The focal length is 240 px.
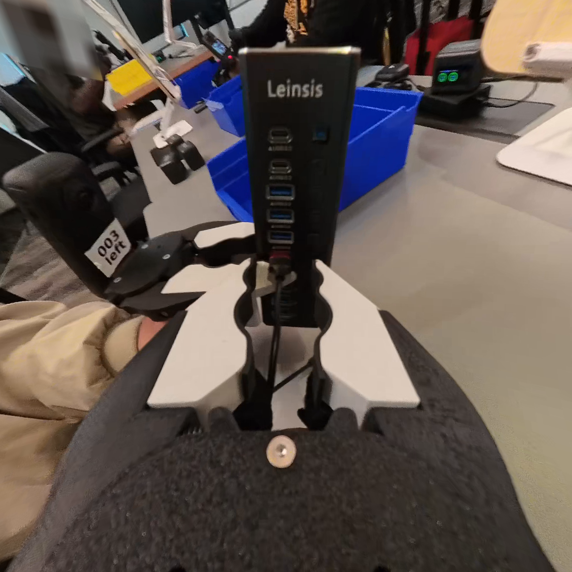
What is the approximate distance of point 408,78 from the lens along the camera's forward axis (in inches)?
21.02

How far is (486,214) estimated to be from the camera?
0.307m

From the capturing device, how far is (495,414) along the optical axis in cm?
19.5

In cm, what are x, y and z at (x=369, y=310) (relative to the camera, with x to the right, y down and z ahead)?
(3.2, 1.0, 9.3)

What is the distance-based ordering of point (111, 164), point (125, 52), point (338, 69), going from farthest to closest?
point (125, 52), point (111, 164), point (338, 69)

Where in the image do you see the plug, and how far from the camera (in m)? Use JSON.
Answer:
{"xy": [280, 258], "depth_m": 0.149}

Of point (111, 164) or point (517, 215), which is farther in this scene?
point (111, 164)

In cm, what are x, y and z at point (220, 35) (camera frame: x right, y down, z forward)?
(-78.4, -302.1, 289.1)

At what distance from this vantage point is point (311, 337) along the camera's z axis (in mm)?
286

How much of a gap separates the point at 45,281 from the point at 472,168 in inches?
117.53

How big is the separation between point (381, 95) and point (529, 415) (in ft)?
1.462

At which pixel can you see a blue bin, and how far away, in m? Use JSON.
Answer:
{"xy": [377, 145], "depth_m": 0.342}

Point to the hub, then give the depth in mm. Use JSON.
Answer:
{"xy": [297, 155], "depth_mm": 119}

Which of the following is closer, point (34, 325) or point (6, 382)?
point (6, 382)

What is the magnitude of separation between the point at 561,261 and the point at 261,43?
1.376 m

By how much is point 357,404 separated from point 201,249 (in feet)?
0.540

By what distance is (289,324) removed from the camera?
0.619 feet

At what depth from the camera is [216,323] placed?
3.42 inches

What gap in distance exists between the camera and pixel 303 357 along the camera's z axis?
276 mm

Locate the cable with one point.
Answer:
(275, 346)

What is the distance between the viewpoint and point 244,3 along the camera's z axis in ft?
10.333
